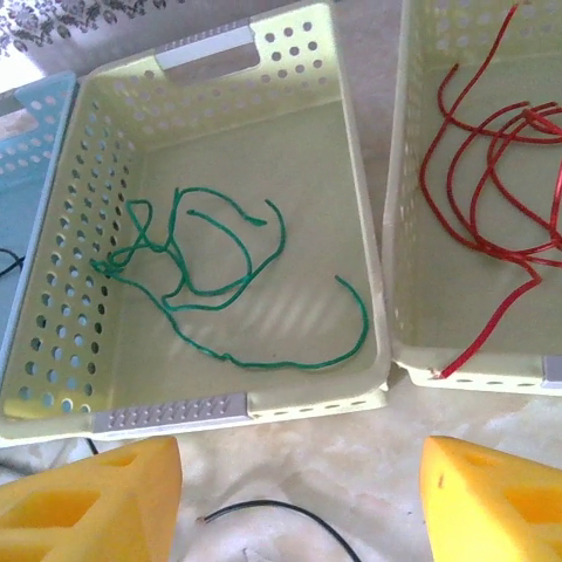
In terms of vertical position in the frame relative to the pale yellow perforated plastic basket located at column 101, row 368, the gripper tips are further down.
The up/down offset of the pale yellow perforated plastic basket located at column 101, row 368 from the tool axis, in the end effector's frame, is 12 centimeters down.
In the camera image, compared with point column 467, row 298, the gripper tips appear lower.
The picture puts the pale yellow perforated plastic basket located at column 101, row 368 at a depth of 32 centimeters.
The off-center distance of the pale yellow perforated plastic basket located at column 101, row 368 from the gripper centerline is 14 centimeters to the left.
